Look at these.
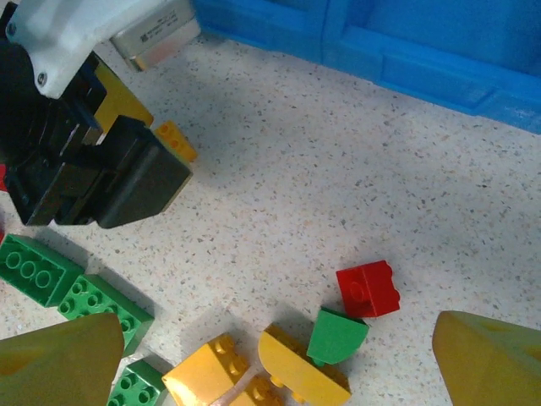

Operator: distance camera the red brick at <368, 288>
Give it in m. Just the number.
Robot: 0.199
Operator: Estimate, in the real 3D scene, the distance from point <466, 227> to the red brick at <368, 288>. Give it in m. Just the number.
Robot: 0.090
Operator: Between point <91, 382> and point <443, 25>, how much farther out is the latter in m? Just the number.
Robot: 0.179
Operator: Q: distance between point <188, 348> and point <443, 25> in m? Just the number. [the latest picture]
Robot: 0.317
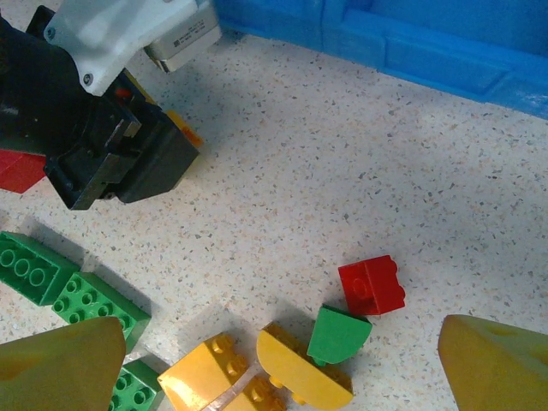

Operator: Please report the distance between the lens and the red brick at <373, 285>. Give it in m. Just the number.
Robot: 0.191
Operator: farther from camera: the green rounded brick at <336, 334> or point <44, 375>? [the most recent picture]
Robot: green rounded brick at <336, 334>
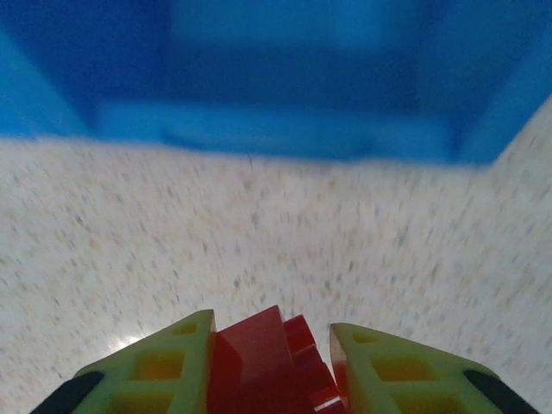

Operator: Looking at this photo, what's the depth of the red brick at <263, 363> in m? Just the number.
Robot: 0.075
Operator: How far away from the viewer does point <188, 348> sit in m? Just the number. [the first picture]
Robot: 0.243
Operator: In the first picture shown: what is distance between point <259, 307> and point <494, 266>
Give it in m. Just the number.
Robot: 0.165
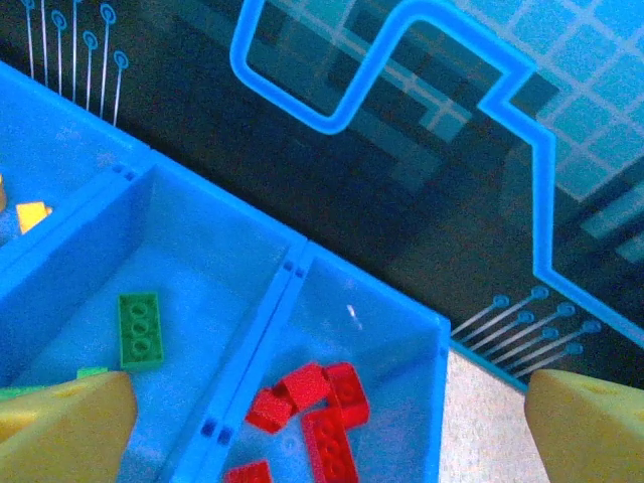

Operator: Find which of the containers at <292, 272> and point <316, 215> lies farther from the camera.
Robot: point <316, 215>
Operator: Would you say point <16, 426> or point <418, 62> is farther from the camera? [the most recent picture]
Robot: point <418, 62>
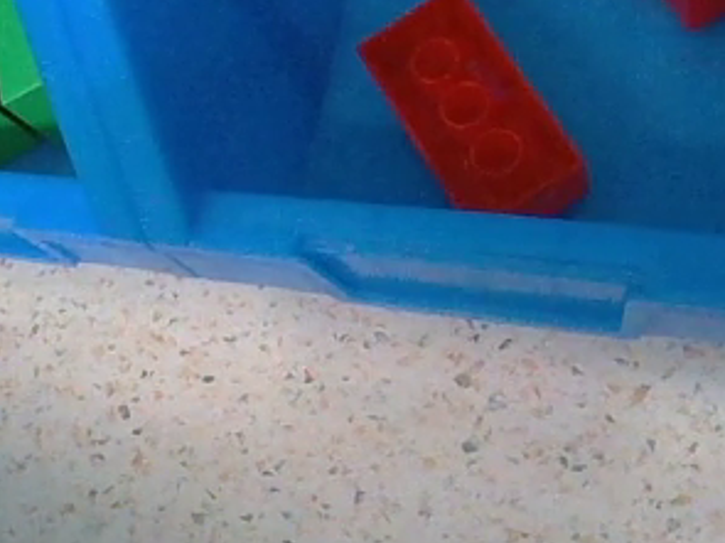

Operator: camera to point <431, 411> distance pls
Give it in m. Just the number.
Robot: 0.253
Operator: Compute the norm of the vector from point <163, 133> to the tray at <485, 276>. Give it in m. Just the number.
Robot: 0.076
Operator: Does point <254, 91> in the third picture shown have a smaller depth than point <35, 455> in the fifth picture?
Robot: Yes.
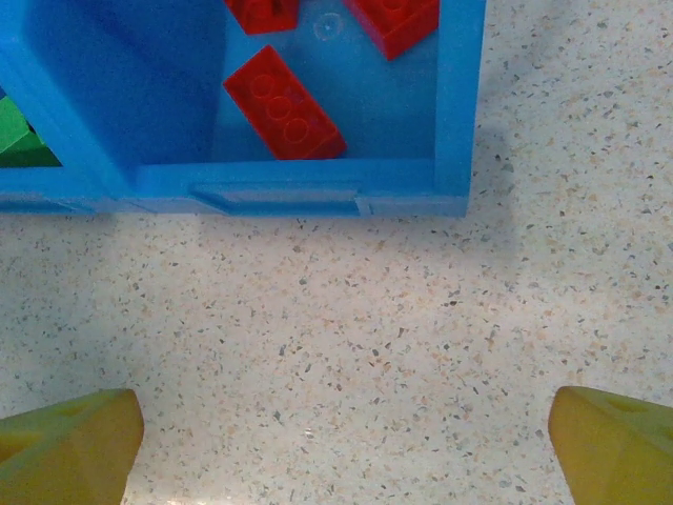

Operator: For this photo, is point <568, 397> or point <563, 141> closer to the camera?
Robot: point <568, 397>
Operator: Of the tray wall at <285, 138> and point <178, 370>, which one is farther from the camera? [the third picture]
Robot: tray wall at <285, 138>
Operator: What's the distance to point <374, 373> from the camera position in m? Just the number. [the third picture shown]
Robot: 0.063
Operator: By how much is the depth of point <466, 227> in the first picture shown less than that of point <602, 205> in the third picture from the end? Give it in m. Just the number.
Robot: 0.122
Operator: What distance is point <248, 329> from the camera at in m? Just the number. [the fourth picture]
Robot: 0.277
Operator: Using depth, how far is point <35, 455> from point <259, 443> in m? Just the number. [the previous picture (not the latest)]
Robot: 0.074
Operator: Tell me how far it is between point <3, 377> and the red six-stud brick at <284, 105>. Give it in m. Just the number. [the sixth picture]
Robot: 0.240
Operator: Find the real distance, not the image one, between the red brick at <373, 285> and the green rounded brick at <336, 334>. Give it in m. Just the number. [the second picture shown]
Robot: 0.036
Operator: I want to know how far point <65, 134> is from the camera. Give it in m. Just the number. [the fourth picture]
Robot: 0.326
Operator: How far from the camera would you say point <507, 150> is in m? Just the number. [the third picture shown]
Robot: 0.158
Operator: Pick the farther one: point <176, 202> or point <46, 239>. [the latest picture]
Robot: point <46, 239>
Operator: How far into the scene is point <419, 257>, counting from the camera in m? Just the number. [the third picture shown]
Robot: 0.167
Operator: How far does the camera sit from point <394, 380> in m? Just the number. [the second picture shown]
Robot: 0.212
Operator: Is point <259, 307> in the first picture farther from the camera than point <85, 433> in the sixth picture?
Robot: Yes.
